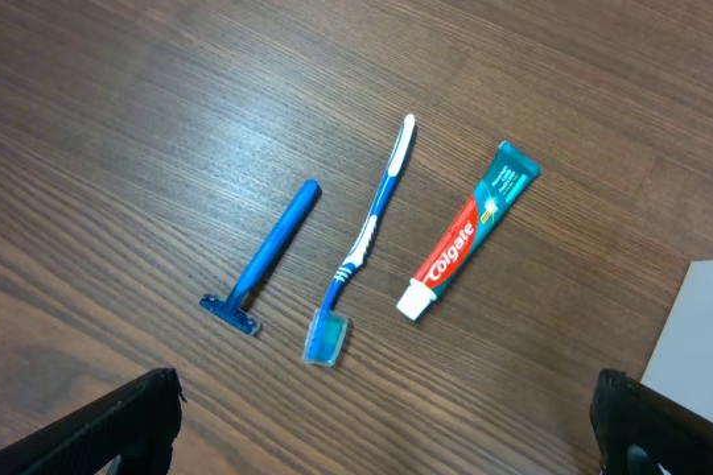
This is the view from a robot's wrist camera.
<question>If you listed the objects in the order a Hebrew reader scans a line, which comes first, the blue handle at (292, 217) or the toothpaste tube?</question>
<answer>the toothpaste tube</answer>
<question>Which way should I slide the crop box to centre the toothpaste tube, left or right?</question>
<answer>right</answer>
